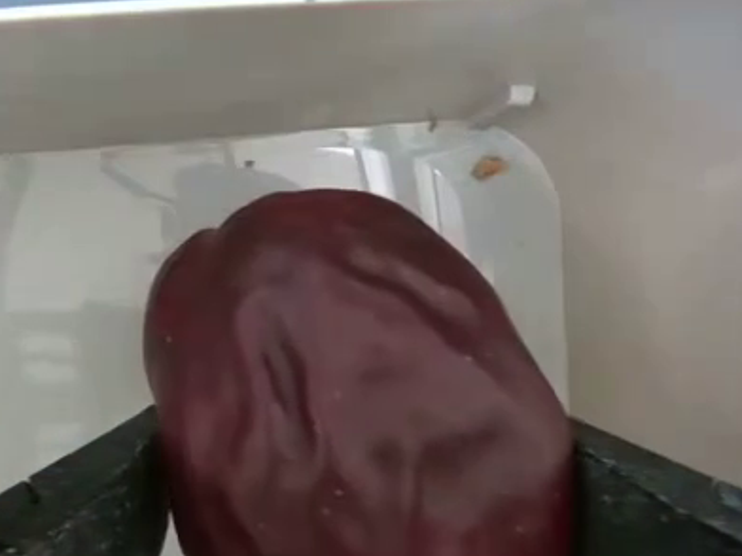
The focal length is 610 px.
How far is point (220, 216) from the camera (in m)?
0.13
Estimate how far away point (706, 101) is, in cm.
13.7
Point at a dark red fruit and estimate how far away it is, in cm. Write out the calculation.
Position in the image: (368, 441)
Endpoints: (166, 455), (548, 385)
Span in pixels = √((548 - 166)² + (455 - 385)²) = 388 px
Actual span ≈ 5.5 cm
Distance from the camera = focal length × actual span / span in pixels = 610 × 5.5 / 388 = 8.6 cm
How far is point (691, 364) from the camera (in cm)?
14.1
